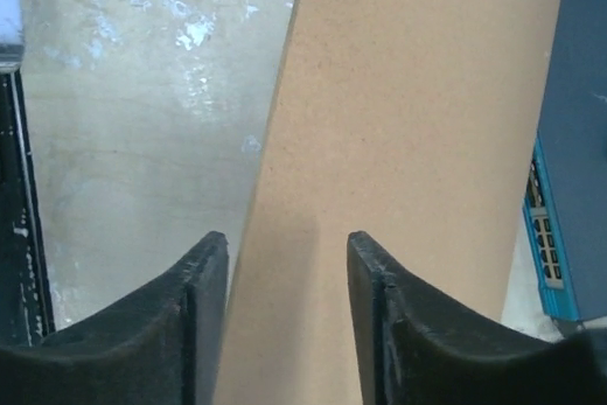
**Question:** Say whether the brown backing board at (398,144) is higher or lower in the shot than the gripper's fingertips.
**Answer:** Higher.

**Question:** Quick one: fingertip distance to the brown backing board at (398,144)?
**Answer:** 6.5cm.

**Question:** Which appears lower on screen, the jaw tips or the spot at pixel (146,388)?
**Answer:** The spot at pixel (146,388).

